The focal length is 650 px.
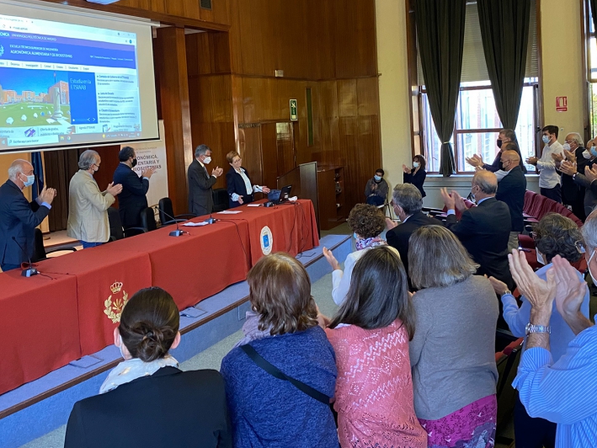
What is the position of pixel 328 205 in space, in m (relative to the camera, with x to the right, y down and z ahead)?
(0.50, -0.30, 10.71)

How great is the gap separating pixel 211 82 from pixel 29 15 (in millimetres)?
3086

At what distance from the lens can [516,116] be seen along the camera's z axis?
10.2 m

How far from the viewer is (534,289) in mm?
1851

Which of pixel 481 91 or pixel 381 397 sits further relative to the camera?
pixel 481 91

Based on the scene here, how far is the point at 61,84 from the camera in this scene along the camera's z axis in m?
7.09

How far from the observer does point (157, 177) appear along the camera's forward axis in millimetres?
8823

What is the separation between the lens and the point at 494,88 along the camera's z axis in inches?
403

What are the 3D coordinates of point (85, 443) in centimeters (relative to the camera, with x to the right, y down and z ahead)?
(-58, 60, 183)

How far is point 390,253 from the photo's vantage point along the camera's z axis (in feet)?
8.31

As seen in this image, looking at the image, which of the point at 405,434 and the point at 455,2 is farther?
the point at 455,2

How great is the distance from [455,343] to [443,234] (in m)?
0.48

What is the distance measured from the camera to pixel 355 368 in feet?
7.78

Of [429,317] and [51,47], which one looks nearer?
[429,317]

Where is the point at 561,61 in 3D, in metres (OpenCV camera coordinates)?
(4.02, -2.48, 9.80)

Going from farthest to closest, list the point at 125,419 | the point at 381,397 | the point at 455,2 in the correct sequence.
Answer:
1. the point at 455,2
2. the point at 381,397
3. the point at 125,419

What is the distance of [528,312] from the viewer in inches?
102

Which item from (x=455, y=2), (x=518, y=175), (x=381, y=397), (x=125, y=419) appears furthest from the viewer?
(x=455, y=2)

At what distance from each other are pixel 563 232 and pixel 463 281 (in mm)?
630

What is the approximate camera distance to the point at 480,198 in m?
4.79

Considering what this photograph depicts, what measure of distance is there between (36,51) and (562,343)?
603 cm

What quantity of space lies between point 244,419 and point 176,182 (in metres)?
7.19

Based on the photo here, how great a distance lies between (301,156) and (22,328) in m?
7.51
